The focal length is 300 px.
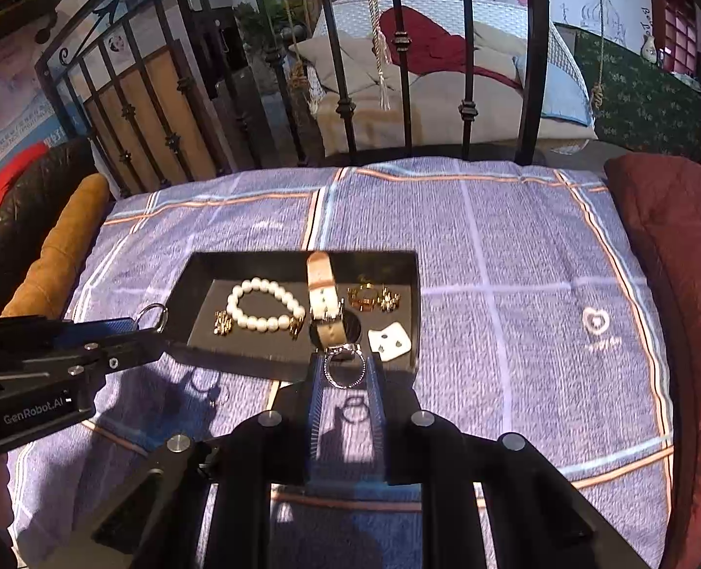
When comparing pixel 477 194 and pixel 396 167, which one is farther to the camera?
pixel 396 167

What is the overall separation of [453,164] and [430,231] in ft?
0.437

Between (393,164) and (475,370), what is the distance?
0.250 m

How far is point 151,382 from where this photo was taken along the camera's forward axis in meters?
0.213

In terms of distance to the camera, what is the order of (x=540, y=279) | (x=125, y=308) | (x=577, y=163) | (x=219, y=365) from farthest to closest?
(x=577, y=163)
(x=125, y=308)
(x=540, y=279)
(x=219, y=365)

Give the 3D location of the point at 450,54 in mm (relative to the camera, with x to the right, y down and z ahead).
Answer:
(440, -992, 967)

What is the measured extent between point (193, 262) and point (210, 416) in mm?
138

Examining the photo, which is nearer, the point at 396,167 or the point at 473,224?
the point at 473,224

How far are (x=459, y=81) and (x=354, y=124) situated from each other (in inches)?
18.17

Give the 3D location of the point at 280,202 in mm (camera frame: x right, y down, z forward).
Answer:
(-83, -98, 342)

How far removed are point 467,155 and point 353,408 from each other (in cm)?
51.9

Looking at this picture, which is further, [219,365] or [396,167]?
[396,167]

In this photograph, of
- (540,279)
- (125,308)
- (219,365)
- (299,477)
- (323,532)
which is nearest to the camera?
(299,477)

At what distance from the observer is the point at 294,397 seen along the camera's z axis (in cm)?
8.7

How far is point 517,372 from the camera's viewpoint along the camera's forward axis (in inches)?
7.31

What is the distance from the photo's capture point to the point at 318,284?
188 mm

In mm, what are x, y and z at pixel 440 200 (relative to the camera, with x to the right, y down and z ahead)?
(96, -89, 304)

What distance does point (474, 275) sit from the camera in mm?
244

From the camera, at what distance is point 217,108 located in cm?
85.9

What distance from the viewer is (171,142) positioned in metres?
0.590

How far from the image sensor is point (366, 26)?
40.25 inches

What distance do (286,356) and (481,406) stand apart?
14.7 cm

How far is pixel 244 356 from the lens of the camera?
183 millimetres
